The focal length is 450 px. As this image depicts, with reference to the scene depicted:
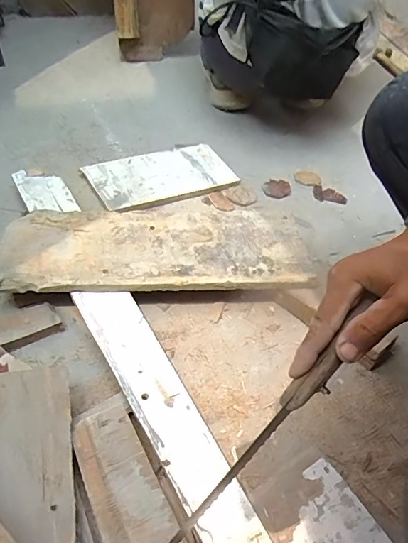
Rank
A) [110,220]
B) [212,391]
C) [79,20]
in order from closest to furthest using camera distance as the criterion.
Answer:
[212,391] → [110,220] → [79,20]

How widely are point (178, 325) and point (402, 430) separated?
34.2 cm

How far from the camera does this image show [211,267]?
0.671 metres

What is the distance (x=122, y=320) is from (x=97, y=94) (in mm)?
727

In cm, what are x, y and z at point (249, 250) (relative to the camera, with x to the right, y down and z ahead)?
(7.1, -3.1, 70.4)

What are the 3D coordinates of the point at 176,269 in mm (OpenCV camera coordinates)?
(-40, -1, 665)

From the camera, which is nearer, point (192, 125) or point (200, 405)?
point (200, 405)

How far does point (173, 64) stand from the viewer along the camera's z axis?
51.59 inches

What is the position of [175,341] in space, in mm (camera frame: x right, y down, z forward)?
(-40, 103, 640)

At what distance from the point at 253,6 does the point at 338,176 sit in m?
0.343

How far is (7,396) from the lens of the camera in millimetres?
504

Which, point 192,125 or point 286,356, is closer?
point 286,356

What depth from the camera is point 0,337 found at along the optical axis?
60.6 cm

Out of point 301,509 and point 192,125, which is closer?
point 301,509

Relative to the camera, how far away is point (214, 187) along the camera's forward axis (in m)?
0.899

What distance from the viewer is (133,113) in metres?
1.113

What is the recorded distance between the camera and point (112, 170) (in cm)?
91.2

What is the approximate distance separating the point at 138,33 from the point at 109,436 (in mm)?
1084

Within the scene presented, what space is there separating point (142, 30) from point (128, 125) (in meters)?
0.337

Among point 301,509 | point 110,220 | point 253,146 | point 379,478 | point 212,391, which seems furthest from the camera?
point 253,146

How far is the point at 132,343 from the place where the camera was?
1.943ft

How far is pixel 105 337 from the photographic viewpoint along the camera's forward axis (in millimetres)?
588

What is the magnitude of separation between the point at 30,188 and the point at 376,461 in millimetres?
708
